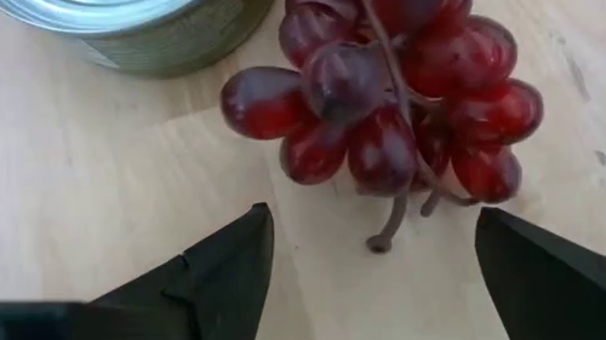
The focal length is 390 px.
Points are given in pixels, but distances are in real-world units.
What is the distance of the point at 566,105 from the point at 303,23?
0.093 meters

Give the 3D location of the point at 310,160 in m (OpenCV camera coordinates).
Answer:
(0.002, -0.002, 0.089)

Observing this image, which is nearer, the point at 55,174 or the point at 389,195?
the point at 389,195

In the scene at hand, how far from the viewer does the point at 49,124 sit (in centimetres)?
13.8

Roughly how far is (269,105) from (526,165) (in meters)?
0.087

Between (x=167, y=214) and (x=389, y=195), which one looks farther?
(x=167, y=214)

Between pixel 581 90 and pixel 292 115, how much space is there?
10.2 centimetres

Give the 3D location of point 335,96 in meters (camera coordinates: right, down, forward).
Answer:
(0.006, -0.014, 0.074)

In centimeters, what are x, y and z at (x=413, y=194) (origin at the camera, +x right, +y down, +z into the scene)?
(3.5, 0.8, 12.3)

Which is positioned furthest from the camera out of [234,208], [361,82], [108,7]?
[234,208]

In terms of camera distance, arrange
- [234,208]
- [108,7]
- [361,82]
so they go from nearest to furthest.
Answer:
[361,82] < [108,7] < [234,208]

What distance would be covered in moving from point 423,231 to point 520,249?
0.043 meters

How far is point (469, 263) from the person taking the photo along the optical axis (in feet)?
0.391

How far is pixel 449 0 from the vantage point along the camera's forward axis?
0.085 m

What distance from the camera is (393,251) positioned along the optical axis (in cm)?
12.2

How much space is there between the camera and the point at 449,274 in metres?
0.119

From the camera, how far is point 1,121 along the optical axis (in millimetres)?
139

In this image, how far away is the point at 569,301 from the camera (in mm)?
65

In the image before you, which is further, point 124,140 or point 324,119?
point 124,140

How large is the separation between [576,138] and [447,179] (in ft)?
0.173

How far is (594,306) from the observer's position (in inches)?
2.35

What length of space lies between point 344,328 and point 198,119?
8.1cm

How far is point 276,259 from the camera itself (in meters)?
0.125
